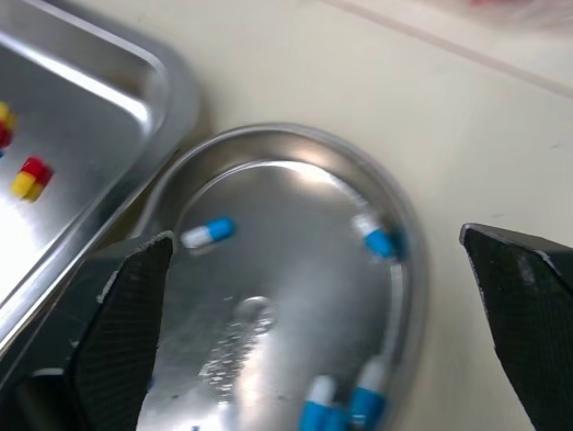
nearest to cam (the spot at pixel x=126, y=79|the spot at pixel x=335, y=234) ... the spot at pixel x=335, y=234
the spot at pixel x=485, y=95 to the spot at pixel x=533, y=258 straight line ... 16.2 cm
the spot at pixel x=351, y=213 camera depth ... 17.6 cm
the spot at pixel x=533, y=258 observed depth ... 7.5 cm
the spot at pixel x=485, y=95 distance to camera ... 21.2 cm
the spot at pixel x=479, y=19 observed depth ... 23.7 cm
